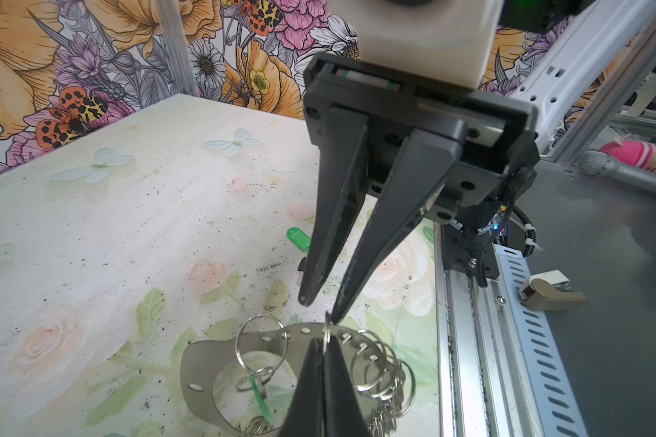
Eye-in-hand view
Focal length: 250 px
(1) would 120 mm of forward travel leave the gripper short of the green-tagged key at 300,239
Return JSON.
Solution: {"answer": true}
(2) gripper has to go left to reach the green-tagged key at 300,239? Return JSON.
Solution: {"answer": true}
